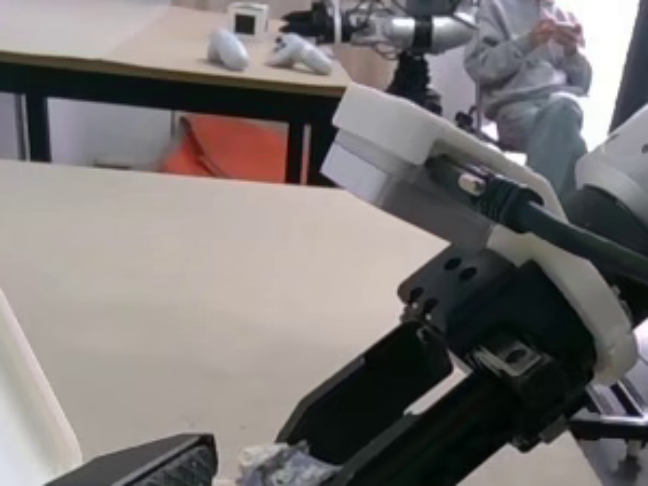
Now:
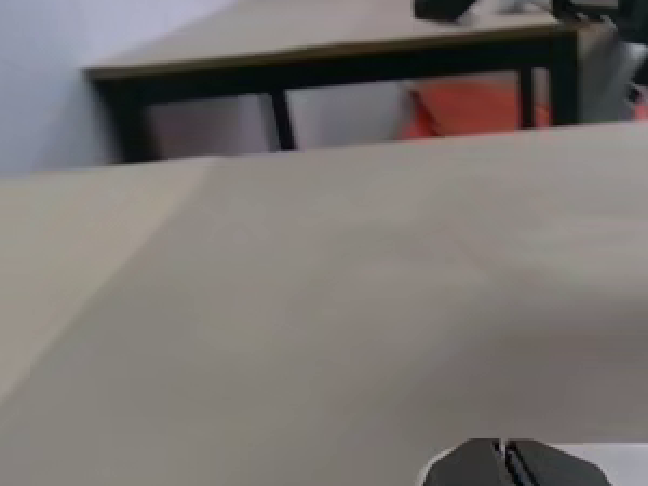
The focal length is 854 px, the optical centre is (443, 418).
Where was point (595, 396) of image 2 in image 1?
hidden
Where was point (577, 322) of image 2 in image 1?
[282, 363]
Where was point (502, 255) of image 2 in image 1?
[227, 295]
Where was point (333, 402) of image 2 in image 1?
hidden
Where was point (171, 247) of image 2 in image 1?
out of view
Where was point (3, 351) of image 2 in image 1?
out of view
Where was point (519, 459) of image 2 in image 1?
on the gripper
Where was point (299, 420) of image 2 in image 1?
hidden
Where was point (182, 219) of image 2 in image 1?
out of view
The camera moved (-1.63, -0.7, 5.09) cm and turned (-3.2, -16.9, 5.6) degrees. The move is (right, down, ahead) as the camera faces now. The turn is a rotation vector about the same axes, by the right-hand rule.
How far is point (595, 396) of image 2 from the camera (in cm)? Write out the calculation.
Same point in image 1: hidden, so can't triangulate
Depth by eye ≈ 32.1 cm
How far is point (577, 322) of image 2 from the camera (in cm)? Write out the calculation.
Same point in image 1: (282, 363)
Lens distortion: small
With the camera's turn undone = (282, 363) rotated by (3.2, 16.9, -5.6) degrees = (529, 319)
Parallax in x = 529 - 577 = -48 px
Pixels from centre = 529 - 443 = 86 px
Depth = (focal length * move right - pixels from centre * move ahead) / parallax = (854 * (-1.63) - 86 * 5.09) / (-48) = (-1392.02 - 437.74) / (-48) = -1829.76 / (-48) = 38.1 cm
